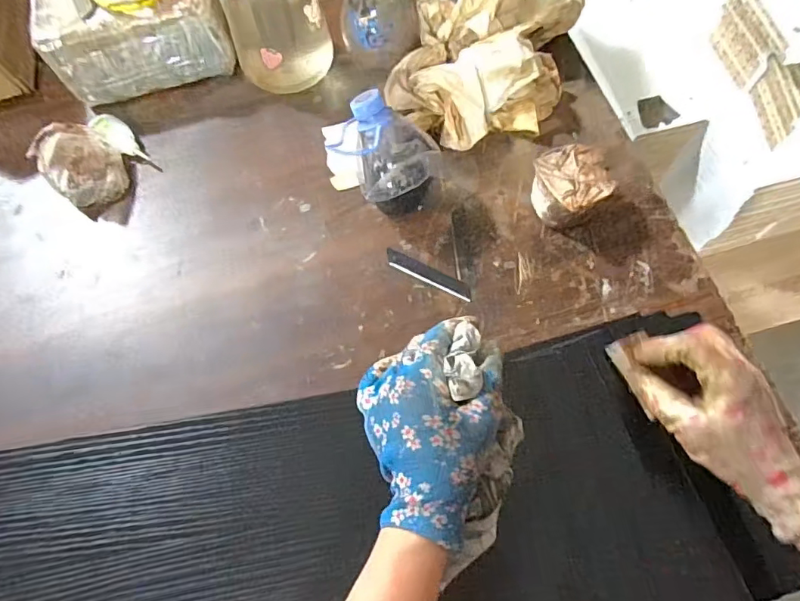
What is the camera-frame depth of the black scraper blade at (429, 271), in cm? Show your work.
Edge pixels: (386, 254), (471, 296)
True size across the view ≈ 10.0 cm
Size in pixels = sqrt((471 - 386)^2 + (296 - 254)^2) = 95 px
Focal length ≈ 510 px
Distance from the camera = focal length * true size / size in pixels = 510 * 10.0 / 95 = 53.7 cm
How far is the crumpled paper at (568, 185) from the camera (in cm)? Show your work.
Edge pixels: (530, 201), (604, 162)
True size across the view ≈ 8.8 cm
Size in pixels = sqrt((604 - 530)^2 + (201 - 162)^2) = 84 px
Distance from the camera = focal length * true size / size in pixels = 510 * 8.8 / 84 = 53.4 cm
